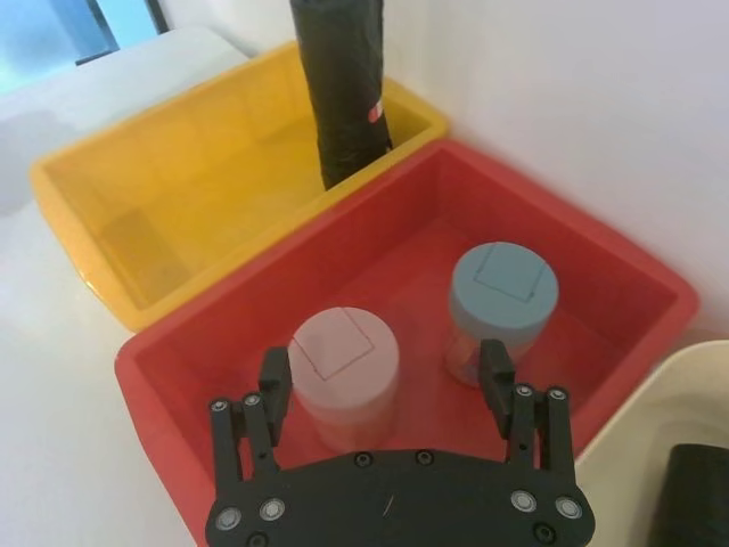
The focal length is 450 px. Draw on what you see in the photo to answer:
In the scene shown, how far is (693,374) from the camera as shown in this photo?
20.9cm

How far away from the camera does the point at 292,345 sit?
199 millimetres

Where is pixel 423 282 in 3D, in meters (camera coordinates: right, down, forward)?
(0.039, 0.006, 0.308)

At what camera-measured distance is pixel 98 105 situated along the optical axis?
463 millimetres

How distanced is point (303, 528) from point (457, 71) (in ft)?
0.890

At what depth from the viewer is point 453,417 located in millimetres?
254

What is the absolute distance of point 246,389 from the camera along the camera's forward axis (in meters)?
0.273

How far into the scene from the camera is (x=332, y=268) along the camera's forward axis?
286 millimetres

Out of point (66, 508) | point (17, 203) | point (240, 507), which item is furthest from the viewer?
point (17, 203)

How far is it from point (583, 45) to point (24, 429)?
0.378 metres

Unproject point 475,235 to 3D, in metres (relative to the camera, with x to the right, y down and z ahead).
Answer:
(0.076, -0.027, 0.313)

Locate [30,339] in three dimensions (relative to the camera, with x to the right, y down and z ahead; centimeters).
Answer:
(-23.3, 4.5, 30.6)

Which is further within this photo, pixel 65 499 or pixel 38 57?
pixel 38 57

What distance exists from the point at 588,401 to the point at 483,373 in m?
0.055

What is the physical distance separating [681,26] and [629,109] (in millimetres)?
40

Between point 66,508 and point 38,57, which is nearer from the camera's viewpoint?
point 66,508

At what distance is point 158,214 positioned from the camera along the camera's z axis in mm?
365

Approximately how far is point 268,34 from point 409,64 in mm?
208

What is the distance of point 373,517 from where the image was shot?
0.319 feet

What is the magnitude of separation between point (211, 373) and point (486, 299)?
0.165 m

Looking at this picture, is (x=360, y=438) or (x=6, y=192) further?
(x=6, y=192)

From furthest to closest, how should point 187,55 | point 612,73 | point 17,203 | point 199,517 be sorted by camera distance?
point 187,55
point 17,203
point 612,73
point 199,517

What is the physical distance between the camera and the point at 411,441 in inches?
9.80
